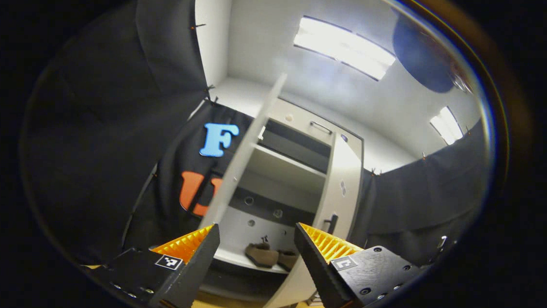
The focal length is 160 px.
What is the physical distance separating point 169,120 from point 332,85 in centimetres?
248.0

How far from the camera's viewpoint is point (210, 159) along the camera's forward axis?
3.374ft

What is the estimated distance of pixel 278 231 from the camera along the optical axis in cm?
68.4

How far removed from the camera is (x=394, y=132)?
245.7 centimetres

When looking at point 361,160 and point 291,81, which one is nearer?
point 361,160

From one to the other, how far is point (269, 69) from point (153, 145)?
2481 millimetres

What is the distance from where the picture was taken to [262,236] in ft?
2.156

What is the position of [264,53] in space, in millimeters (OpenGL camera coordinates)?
(-115, 1960, -2125)

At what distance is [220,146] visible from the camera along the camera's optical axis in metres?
1.117

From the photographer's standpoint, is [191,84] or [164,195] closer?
[164,195]

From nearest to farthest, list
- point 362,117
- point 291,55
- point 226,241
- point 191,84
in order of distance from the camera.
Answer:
point 226,241, point 191,84, point 291,55, point 362,117

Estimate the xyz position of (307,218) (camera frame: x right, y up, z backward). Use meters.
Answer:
(0.182, -0.380, -0.740)

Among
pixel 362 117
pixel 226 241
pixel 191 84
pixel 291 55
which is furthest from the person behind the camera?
pixel 362 117

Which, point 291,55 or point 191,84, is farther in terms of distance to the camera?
point 291,55

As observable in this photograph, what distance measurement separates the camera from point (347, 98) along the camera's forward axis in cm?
238.7

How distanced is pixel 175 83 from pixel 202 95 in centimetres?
44.2

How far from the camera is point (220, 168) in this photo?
1027 mm

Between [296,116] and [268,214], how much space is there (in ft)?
1.777

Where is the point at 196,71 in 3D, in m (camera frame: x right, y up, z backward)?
(-0.600, 0.761, -0.959)

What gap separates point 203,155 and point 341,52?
2180mm

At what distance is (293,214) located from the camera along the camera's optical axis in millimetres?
732

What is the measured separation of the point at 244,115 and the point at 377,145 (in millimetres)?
2378

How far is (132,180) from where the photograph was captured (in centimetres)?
62.5
